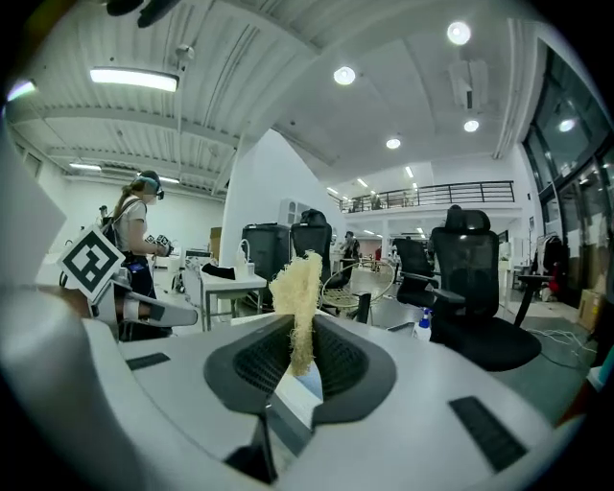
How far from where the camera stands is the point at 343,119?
13.865ft

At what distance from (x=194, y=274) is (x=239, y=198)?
1.255 metres

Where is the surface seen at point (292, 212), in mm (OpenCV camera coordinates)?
(-323, -749, 3336)

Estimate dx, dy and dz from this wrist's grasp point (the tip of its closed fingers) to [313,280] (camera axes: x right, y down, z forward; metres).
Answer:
(0.013, -0.025, 0.003)

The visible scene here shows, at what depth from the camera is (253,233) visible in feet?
5.838

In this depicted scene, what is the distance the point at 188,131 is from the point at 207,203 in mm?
3186

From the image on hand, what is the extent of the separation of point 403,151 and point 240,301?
716.5 centimetres

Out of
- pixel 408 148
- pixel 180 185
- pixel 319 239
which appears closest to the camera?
pixel 319 239

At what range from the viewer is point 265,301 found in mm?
1631

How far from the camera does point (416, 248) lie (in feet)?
4.362

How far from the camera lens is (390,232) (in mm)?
5544

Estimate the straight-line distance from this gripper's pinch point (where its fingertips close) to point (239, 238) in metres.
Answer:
2.050

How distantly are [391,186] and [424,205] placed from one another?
170.4 cm

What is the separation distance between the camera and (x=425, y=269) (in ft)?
4.081

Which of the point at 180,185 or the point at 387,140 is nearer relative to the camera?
the point at 180,185

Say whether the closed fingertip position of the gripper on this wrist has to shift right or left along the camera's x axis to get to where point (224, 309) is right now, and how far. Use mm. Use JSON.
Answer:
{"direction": "left", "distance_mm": 1075}

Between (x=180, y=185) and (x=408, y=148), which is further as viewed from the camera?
(x=408, y=148)

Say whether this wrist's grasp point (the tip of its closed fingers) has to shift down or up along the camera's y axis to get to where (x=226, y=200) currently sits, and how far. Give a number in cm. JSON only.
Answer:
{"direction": "up", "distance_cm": 66.2}

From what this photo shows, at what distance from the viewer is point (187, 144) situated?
2128mm

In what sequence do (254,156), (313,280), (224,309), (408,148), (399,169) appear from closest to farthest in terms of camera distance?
(313,280)
(224,309)
(254,156)
(408,148)
(399,169)

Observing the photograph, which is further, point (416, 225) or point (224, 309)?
point (416, 225)

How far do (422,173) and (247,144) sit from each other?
632.2cm

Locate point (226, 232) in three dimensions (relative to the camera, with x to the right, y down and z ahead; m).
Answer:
(-1.062, -0.158, 1.805)

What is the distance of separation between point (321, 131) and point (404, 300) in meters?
6.438

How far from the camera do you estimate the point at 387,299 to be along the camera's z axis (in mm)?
2432

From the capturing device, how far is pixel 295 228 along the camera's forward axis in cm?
154.6

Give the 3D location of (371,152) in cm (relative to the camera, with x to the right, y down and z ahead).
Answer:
(284.8, -395.8, 534.5)
